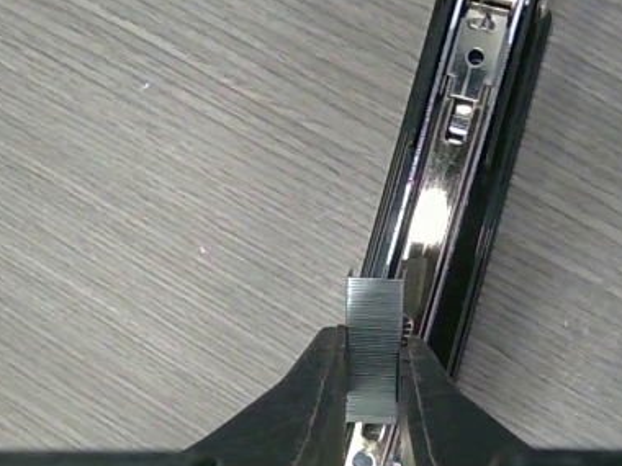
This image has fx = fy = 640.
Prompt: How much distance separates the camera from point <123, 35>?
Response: 207 mm

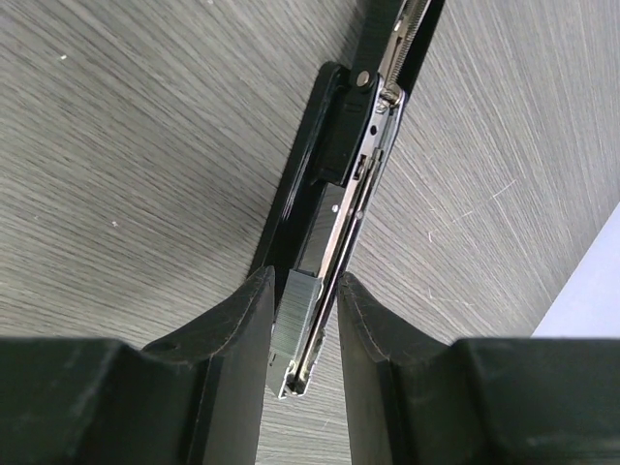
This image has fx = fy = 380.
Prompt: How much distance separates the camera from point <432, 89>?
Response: 199 mm

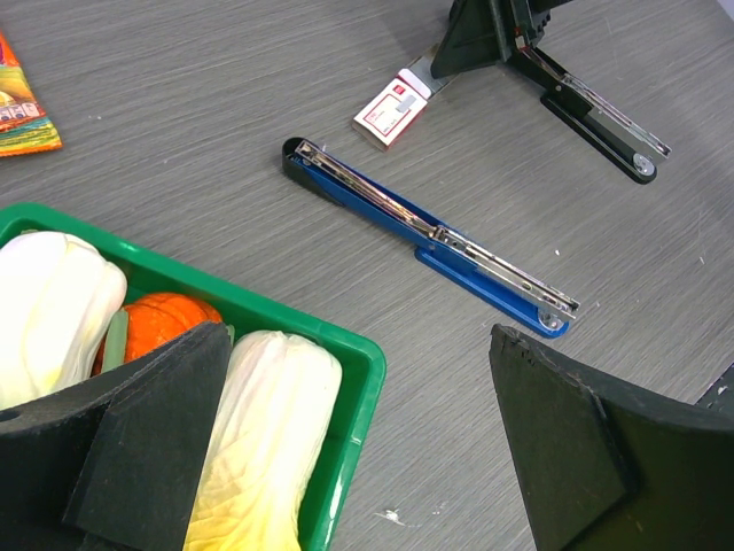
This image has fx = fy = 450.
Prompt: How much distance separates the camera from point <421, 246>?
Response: 379 mm

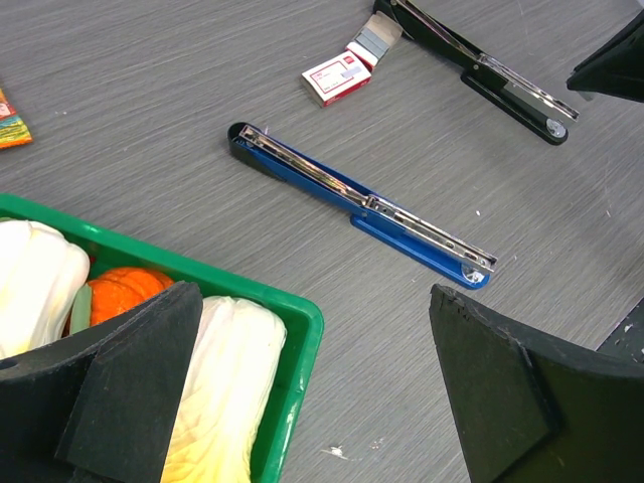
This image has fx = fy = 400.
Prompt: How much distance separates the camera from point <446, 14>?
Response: 506 mm

